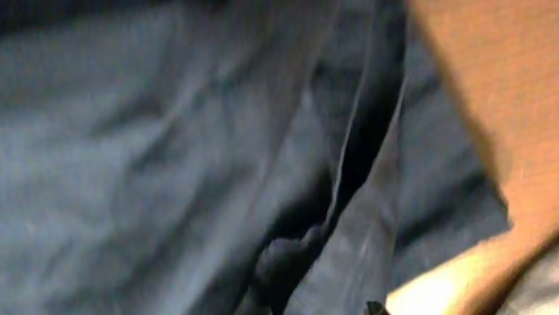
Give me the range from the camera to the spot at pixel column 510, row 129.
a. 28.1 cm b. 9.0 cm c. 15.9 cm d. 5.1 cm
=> c
